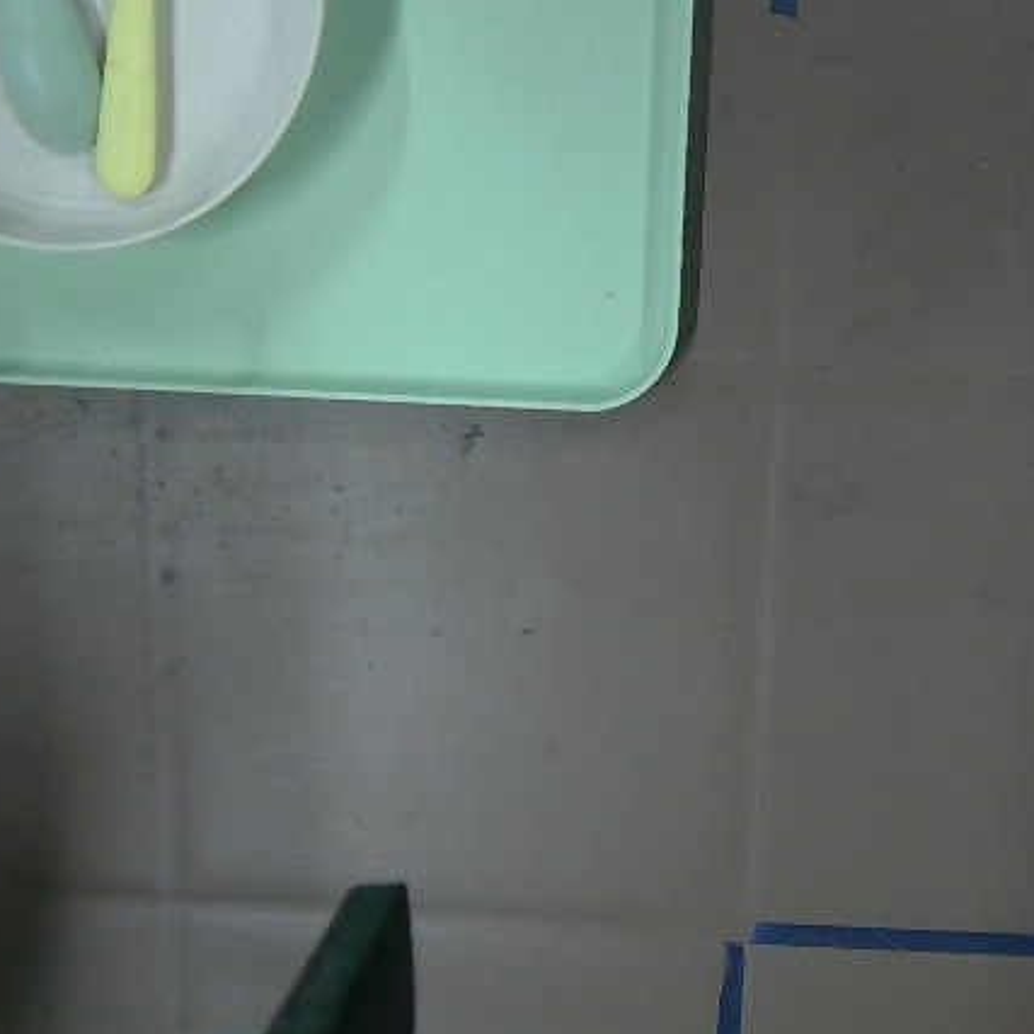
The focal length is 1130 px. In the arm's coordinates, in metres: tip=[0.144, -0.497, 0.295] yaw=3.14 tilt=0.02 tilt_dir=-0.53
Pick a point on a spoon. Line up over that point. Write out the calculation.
Spoon: pixel (47, 52)
Going straight down, the gripper lands at: (715, 581)
Gap right in the image ≈ -0.245 m
Gap up in the image ≈ 0.209 m
Image right, in the arm's axes = (cos(yaw), sin(yaw)) = (cos(3.14), sin(3.14)) = (-1.000, 0.002)
Image up, in the arm's axes = (-sin(yaw), cos(yaw)) = (-0.002, -1.000)
Move = gap right × image right + gap up × image up = -0.245 × (-1.000, 0.002) + 0.209 × (-0.002, -1.000) = (0.245, -0.209) m
New position = tip + move = (0.144, -0.497) + (0.245, -0.209) = (0.389, -0.706) m
Length of the move = √(0.245² + (-0.209)²) = 0.322 m
Lined up before moving (within 0.02 m)? 0.322 ≥ 0.02, so no
